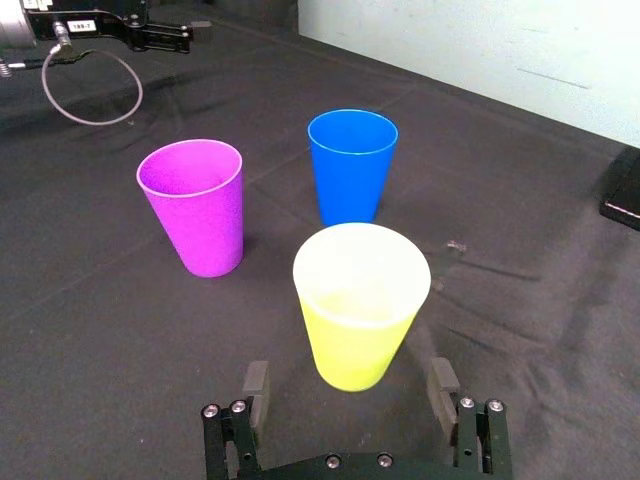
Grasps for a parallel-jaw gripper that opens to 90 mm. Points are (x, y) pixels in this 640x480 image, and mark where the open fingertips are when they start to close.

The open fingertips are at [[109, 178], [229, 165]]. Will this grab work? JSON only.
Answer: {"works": false, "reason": "slips"}

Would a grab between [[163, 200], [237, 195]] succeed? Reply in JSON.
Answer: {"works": false, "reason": "too_narrow"}

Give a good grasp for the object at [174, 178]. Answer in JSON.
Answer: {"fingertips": [[133, 217], [261, 190]]}

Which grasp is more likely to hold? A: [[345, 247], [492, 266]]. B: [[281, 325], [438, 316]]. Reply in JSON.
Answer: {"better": "B", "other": "slips"}

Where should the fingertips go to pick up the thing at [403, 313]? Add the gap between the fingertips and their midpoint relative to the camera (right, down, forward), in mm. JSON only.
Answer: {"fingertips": [[276, 295], [441, 320]], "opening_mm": 85, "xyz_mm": [17, 31, 202]}

